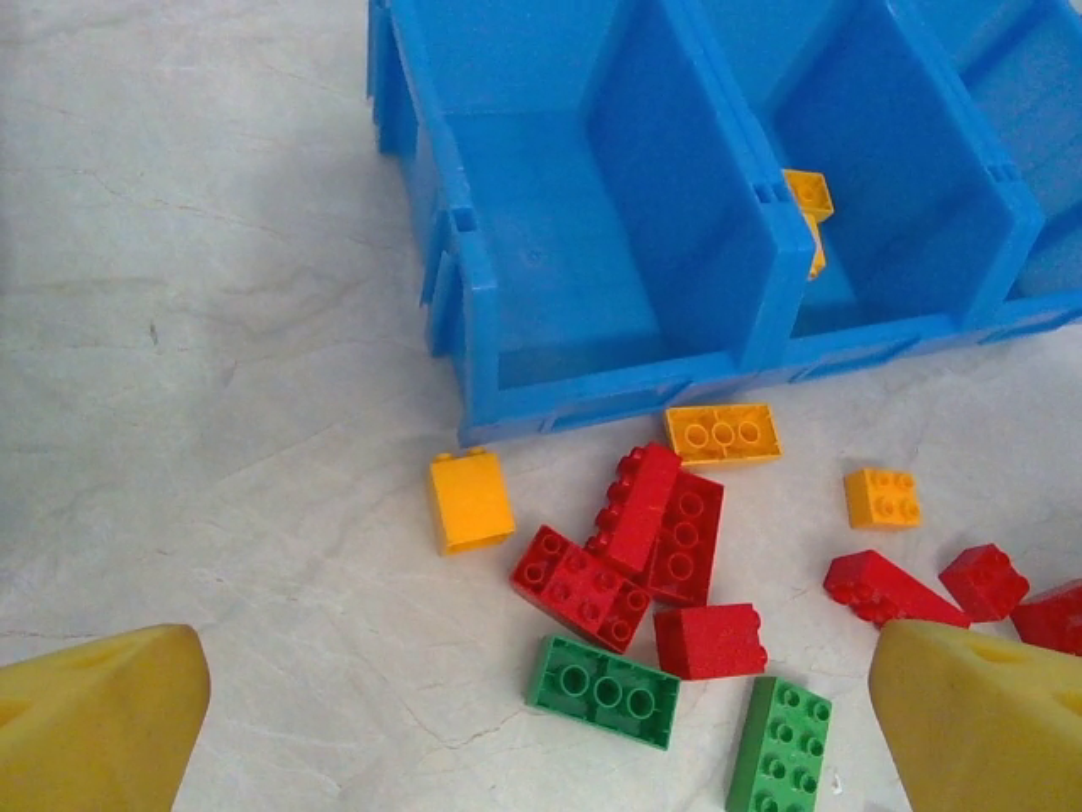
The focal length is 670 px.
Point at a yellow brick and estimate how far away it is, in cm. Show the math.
Position in the image: (470, 506)
Edge pixels: (461, 457), (480, 546)
Size in pixels = √((480 − 461)² + (546 − 457)²) = 91 px
Physical size ≈ 4.1 cm
Distance = focal length × physical size / size in pixels = 670 × 4.1 / 91 = 30.2 cm
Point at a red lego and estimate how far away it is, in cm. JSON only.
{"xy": [983, 579], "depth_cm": 36.3}
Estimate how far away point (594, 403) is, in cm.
31.4
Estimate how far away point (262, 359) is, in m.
0.335
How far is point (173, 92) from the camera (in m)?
0.381
